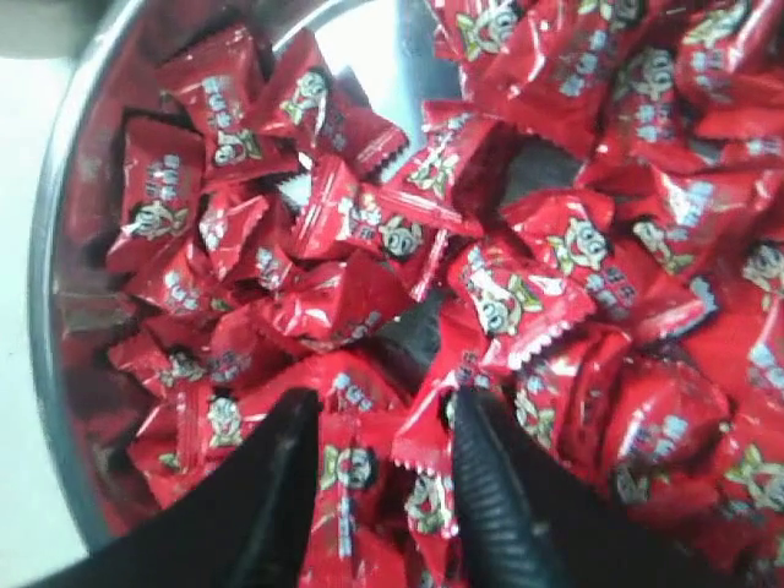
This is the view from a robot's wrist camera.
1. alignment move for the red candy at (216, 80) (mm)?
To line the gripper up with the red candy at (216, 80), it should move 48 mm to the left and 62 mm up.
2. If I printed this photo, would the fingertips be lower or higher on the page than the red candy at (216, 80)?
In the photo, the fingertips appear lower than the red candy at (216, 80).
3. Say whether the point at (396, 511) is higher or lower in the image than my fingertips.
In the image, the point at (396, 511) appears lower than the fingertips.
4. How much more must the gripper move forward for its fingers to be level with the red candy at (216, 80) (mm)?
Counting only the direction the gripper points, the red candy at (216, 80) is ahead of the jaw tips by 78 mm.
